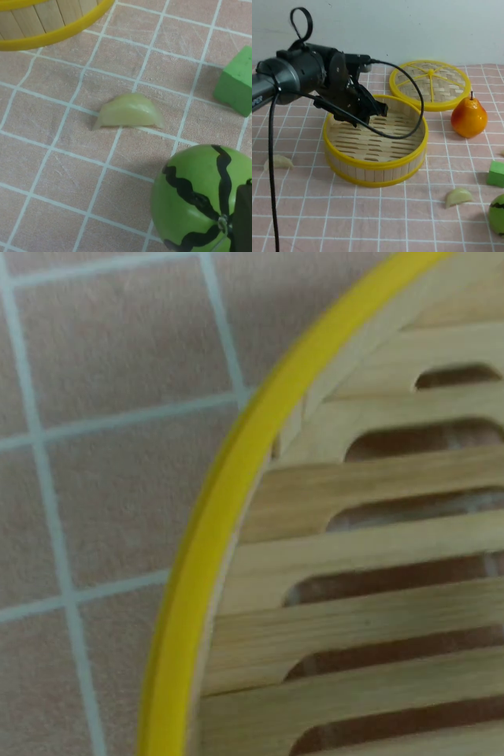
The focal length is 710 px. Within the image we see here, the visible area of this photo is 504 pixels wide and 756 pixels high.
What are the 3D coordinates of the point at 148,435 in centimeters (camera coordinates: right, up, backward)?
(-2.6, 1.7, -18.5)

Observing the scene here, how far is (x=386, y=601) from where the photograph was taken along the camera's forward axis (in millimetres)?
137

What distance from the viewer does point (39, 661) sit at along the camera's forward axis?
0.173 meters

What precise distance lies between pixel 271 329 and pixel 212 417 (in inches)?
1.14

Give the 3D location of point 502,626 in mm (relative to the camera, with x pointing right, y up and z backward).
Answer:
(50, -25, -137)

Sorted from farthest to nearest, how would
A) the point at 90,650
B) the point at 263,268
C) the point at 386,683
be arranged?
the point at 263,268 > the point at 90,650 > the point at 386,683

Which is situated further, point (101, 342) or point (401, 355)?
point (101, 342)

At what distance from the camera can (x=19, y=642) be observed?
175 millimetres

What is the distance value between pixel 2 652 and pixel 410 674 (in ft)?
0.313

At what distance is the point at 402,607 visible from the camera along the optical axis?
0.449 ft

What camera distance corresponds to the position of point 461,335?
0.493 ft

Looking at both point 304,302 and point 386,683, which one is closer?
point 386,683

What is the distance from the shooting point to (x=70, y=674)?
0.173 meters

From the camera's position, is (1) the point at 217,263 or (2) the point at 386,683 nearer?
(2) the point at 386,683

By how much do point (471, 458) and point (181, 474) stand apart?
0.073 meters

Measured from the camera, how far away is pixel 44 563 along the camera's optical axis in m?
0.179

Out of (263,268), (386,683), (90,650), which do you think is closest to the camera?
(386,683)

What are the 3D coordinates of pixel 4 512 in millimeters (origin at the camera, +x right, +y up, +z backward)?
(-59, -2, -182)

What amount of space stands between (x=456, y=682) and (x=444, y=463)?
0.045 m

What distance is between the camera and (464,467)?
0.147 metres

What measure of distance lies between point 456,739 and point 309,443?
6.6 cm

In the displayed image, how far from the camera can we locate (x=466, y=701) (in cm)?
13.6

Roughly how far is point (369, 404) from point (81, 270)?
9.3cm
